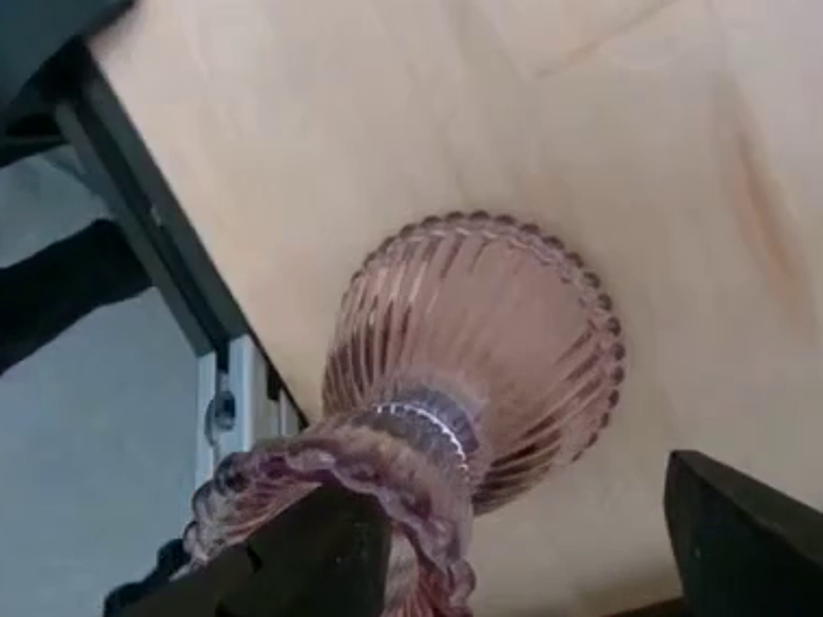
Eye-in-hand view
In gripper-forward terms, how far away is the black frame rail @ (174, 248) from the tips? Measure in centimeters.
Only counting the approach direction, the black frame rail @ (174, 248) is forward of the fingertip plane by 7.3 cm.
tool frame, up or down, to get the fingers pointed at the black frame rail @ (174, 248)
In the gripper's own frame, pointing straight at the black frame rail @ (174, 248) requires the gripper to move up.
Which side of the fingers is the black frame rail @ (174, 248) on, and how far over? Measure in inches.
Measured sideways from the fingers, the position of the black frame rail @ (174, 248) is 3.2 in left.
